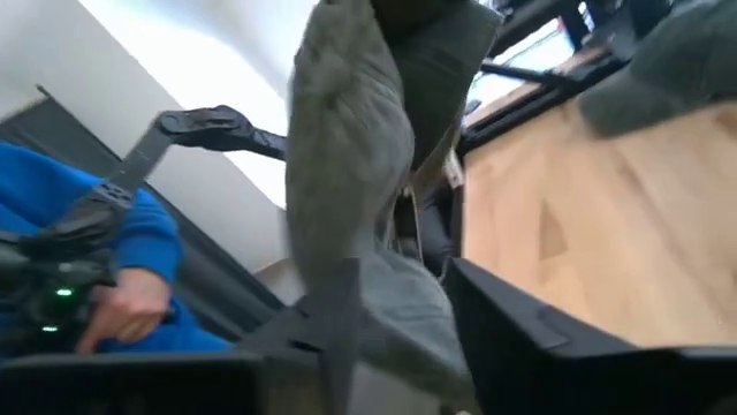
<question>In the wrist camera's image, what's the vertical gap between the fabric at (351, 138) and the gripper's pointing direction?</question>
<answer>3.1 centimetres up</answer>
<question>Horizontal alignment with the fabric at (351, 138) requires moving which way, left or right?</question>
<answer>left</answer>
<question>What forward distance along the gripper's axis separates the fingertips from the fabric at (351, 138)?</question>
<answer>4.5 centimetres</answer>
